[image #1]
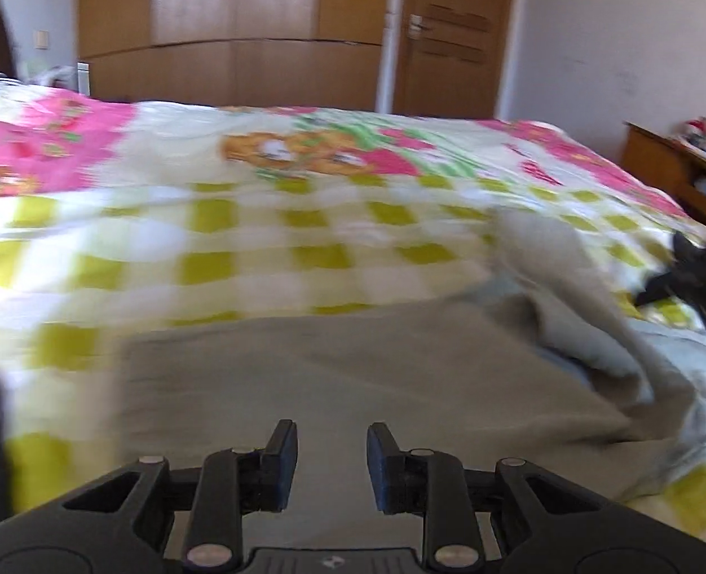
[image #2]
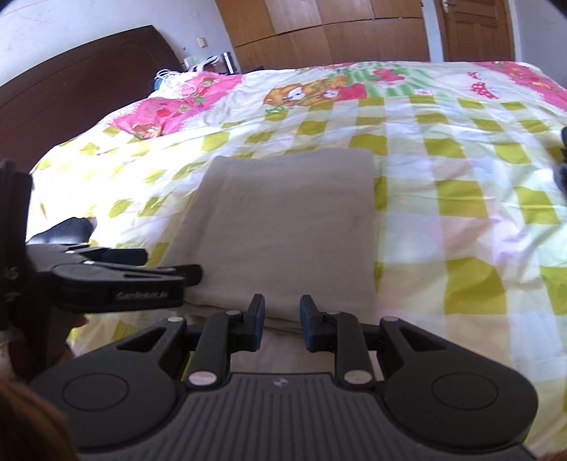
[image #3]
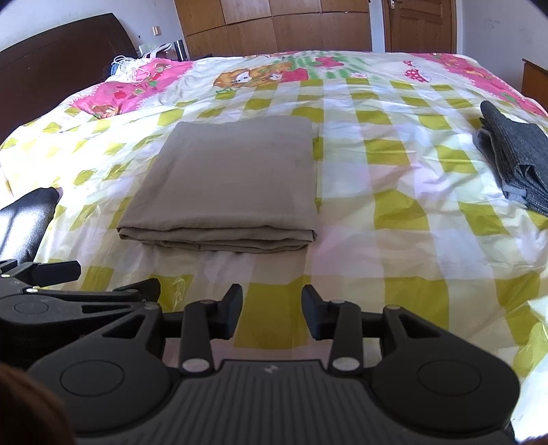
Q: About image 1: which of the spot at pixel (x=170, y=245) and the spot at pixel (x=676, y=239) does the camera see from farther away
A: the spot at pixel (x=676, y=239)
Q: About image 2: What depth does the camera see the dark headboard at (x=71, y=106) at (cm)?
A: approx. 70.8 cm
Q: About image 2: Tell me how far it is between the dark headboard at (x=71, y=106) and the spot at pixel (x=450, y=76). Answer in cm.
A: approx. 132.7 cm
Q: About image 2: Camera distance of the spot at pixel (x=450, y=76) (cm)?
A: approx. 52.6 cm
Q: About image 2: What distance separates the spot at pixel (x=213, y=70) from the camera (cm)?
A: approx. 139.6 cm
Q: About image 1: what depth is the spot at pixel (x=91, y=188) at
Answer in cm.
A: approx. 46.3 cm
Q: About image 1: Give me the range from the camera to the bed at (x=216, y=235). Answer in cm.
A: approx. 43.7 cm
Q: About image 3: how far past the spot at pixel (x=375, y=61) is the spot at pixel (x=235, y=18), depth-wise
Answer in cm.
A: approx. 96.7 cm
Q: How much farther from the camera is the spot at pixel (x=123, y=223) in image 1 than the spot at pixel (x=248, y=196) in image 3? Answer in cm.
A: 18.0 cm
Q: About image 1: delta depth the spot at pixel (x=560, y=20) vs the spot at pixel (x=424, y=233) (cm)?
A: approx. 173.6 cm
